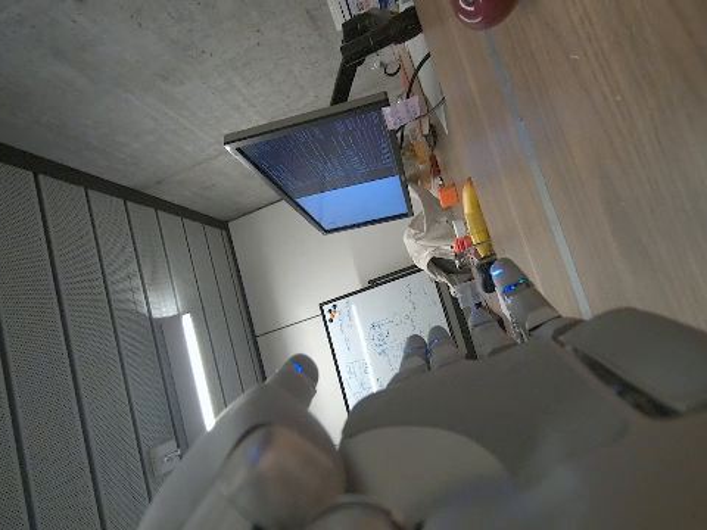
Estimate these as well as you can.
[INFO] the point at (271, 89) observed depth: 1.49 m
[INFO] distance the point at (379, 198) to the point at (99, 115): 1.17 m
[INFO] the point at (136, 168) distance from viewpoint: 1.76 m
[INFO] the point at (368, 161) distance from viewpoint: 0.86 m
[INFO] depth reading for the point at (99, 115): 1.39 m
